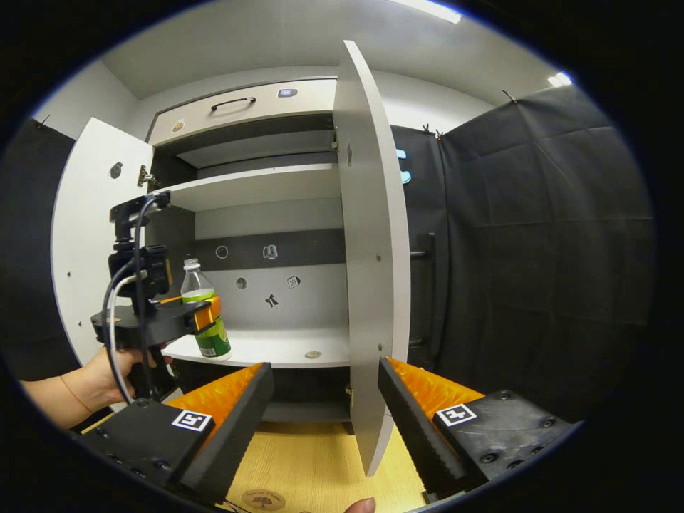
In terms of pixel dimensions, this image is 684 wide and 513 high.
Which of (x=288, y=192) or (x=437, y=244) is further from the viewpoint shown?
(x=437, y=244)

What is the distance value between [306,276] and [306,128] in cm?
49.0

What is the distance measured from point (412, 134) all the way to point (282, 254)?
1024 mm

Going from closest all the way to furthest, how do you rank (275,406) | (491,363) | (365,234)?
(365,234), (275,406), (491,363)

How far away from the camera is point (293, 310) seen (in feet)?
2.308

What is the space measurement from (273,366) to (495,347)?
3.119 feet

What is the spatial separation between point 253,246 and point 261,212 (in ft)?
0.417

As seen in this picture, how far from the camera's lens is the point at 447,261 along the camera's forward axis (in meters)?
1.071

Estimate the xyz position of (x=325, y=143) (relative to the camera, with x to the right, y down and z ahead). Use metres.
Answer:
(-0.042, -0.387, 0.611)

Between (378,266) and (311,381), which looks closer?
(378,266)

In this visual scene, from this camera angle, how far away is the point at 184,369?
0.445 meters

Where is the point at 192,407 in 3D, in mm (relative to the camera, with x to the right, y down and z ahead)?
(-68, 81, 66)

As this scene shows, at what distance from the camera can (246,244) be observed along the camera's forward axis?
0.678m

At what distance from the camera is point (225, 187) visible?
47.1cm

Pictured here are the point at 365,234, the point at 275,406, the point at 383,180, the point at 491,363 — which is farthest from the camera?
the point at 491,363

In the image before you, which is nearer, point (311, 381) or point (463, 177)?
point (311, 381)

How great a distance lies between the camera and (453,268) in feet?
3.505

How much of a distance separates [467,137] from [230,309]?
1378 millimetres

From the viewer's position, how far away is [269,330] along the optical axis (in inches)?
25.08

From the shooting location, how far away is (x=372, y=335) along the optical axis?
24.8cm

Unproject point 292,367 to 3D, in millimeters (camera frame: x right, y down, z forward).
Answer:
(-104, 279, 442)

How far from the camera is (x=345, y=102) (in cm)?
27.4

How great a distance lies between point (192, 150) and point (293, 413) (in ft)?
2.891
